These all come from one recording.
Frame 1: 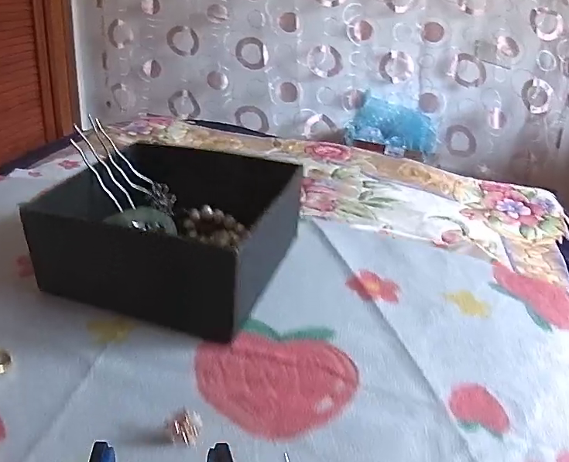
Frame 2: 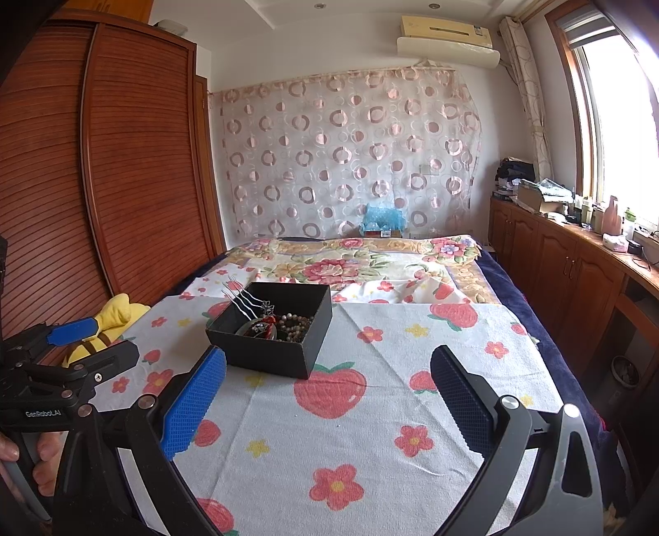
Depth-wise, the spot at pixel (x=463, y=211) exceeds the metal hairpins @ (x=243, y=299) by 155.4cm.
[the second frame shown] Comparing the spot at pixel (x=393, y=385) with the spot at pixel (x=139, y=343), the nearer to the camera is the spot at pixel (x=393, y=385).
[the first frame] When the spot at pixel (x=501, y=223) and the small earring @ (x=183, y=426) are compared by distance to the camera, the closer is the small earring @ (x=183, y=426).
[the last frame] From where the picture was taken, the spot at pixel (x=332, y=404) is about 24.1cm away.
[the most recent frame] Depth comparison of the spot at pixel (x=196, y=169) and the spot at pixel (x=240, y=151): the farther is the spot at pixel (x=240, y=151).
